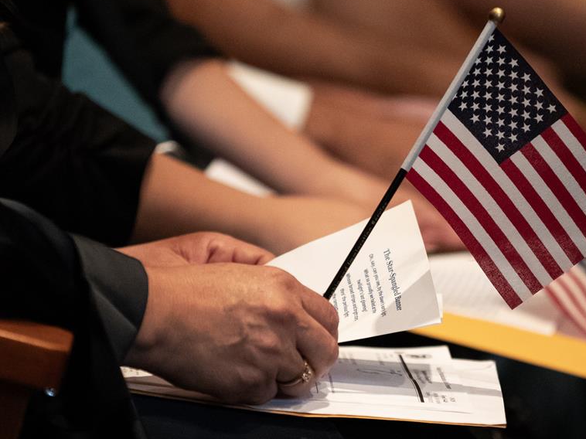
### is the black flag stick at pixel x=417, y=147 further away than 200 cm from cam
No.

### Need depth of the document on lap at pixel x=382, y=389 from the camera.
79.6 cm.

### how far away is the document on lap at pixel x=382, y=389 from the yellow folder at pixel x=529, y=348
21.5 cm.

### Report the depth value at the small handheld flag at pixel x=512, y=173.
79.8 cm.

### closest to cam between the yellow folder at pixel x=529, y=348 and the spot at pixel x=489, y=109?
The spot at pixel x=489, y=109.

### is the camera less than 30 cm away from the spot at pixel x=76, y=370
No.

